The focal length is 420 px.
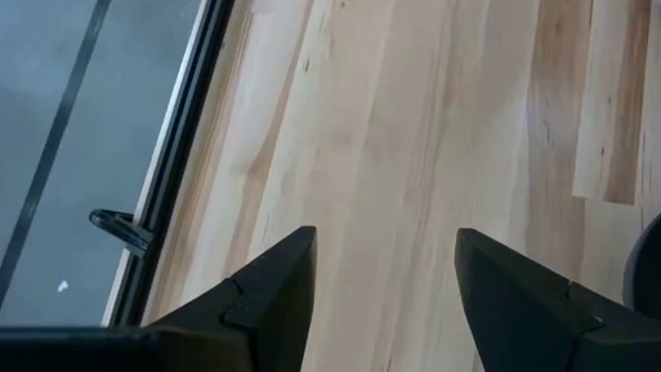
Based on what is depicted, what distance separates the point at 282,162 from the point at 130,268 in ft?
0.585

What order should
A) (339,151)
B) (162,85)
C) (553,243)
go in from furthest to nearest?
(162,85) > (339,151) > (553,243)

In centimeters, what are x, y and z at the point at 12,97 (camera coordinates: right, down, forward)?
(-144.8, -40.7, 196.7)

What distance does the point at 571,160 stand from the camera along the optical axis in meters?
0.320

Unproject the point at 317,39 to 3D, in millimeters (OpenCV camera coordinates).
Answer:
(-12, -148, 417)

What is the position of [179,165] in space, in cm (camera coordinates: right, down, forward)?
(-15.3, -2.1, 43.5)

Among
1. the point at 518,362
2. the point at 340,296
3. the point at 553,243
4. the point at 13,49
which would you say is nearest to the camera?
the point at 518,362

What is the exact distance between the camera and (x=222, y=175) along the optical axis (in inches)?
16.46

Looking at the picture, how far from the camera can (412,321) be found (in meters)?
0.333

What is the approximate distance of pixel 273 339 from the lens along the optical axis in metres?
0.068

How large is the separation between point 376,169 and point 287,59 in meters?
0.151

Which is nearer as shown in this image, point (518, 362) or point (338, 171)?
point (518, 362)

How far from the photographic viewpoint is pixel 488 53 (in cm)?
35.9

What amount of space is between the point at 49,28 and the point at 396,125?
2.217 meters

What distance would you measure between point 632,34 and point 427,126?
184mm

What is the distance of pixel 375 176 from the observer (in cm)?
36.8

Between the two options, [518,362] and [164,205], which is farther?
[164,205]

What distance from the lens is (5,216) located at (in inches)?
71.71

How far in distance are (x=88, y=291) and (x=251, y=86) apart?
1.522m

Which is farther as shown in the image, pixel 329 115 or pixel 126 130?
pixel 126 130

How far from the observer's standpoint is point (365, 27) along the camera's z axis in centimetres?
40.3

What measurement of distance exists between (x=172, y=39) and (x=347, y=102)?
1.604 m

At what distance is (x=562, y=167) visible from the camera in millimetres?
321
